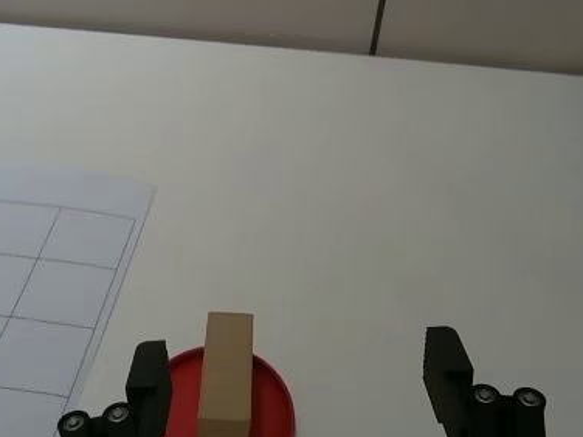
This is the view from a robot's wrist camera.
Question: How far away from the viewer does the spot at pixel 293,380 sit?
(A) 157 mm
(B) 490 mm
(C) 277 mm
Answer: (C)

Question: What is the distance between the spot at pixel 179,211 and the spot at pixel 163,321, measured point to point?
(A) 126 mm
(B) 37 mm
(C) 68 mm
(D) 20 mm
Answer: (C)

Question: How much distance separates the camera from the spot at pixel 289,144?
(A) 2455 mm
(B) 1307 mm
(C) 371 mm
(D) 696 mm
Answer: (C)

Question: Give the depth of the spot at pixel 179,211 relative to the camera.
(A) 642 mm
(B) 333 mm
Answer: (B)

Question: How much distance separates the camera from the spot at pixel 479,135?
(A) 255 mm
(B) 168 mm
(C) 111 mm
(D) 388 mm
Answer: (D)

Question: Check whether the distance from the camera to the spot at pixel 163,321 is below 610 mm.
(A) No
(B) Yes
Answer: (B)

Question: Say which is more distant from the camera: the spot at pixel 98,377 or the spot at pixel 217,234.
(A) the spot at pixel 217,234
(B) the spot at pixel 98,377
Answer: (A)

Question: I'd like to know the distance between the spot at pixel 217,234 and the spot at pixel 289,144.
(A) 79 mm
(B) 50 mm
(C) 125 mm
Answer: (A)

